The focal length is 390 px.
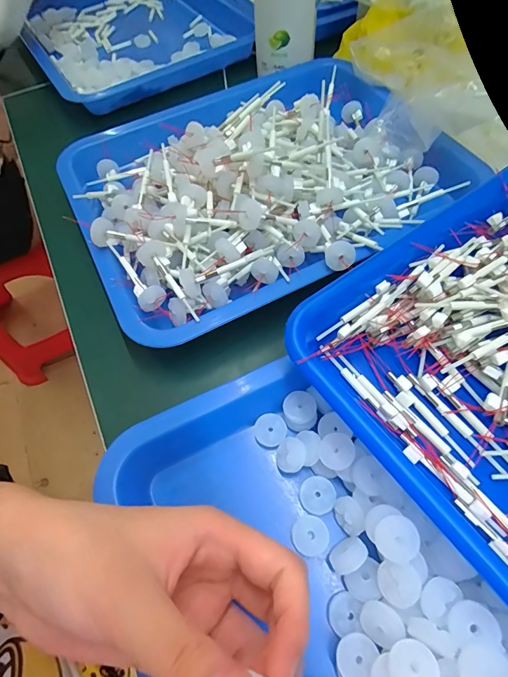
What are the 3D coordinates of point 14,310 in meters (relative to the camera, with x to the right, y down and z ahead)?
(-0.786, -0.091, 1.284)

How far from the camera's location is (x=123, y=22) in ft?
1.930

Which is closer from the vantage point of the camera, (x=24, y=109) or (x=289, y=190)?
(x=289, y=190)

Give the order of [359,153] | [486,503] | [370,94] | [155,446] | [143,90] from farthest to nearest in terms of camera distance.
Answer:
1. [143,90]
2. [370,94]
3. [359,153]
4. [155,446]
5. [486,503]

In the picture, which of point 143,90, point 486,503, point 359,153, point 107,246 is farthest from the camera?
point 143,90

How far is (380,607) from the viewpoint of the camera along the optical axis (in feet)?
0.640

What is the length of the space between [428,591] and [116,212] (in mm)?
345

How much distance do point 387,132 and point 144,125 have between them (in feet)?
0.788

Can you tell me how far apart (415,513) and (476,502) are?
3.1cm

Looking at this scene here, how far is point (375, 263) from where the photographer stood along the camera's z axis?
247mm

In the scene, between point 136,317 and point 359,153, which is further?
point 359,153

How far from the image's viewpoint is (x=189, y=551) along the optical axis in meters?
0.162

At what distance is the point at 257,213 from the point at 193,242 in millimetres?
55

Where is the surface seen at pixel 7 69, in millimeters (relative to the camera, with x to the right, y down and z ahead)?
(-345, -377, 548)

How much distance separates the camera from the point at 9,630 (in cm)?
28.9

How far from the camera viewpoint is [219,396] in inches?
9.63

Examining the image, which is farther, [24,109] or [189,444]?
[24,109]

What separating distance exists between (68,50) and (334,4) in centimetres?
35.4

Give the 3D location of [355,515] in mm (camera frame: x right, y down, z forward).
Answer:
(56, 99, 218)

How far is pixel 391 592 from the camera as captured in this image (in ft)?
0.633

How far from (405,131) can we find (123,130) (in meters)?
0.273

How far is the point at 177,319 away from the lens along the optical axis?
0.932 feet

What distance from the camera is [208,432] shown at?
0.822 feet
